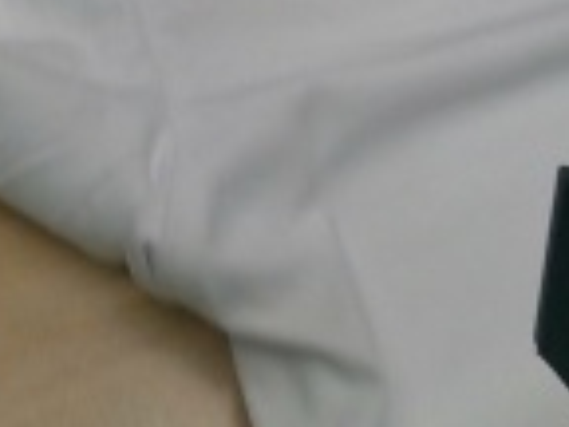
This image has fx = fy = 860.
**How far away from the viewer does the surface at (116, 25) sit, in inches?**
That's 7.4 in.

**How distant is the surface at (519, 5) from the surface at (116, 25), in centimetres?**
Around 9.9 cm.

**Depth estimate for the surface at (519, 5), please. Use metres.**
It's 0.218 m away.

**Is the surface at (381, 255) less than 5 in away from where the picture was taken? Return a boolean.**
False

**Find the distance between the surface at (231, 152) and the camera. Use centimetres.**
Somewhere near 17.9 cm.

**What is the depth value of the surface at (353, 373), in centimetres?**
About 16.1 cm from the camera.

